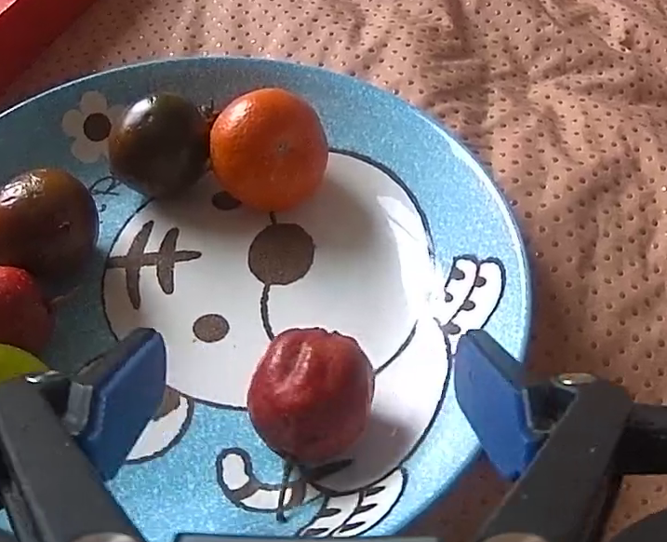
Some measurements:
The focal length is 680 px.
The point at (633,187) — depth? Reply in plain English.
Around 23.8 cm.
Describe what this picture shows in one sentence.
A gripper with blue pads reaches over a blue plate with a cartoon animal design, which holds an orange fruit, a wrinkled red fruit and other dark, red and green round items, on a dotted pinkish-brown cloth.
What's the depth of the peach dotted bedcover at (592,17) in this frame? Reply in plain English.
It's roughly 31.5 cm from the lens.
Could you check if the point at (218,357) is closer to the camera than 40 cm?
Yes
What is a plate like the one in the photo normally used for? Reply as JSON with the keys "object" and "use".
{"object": "plate", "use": "holding or serving food"}
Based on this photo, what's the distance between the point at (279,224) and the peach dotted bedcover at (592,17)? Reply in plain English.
Roughly 19.9 cm in a straight line.
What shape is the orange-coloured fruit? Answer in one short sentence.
It is round, like a ball.
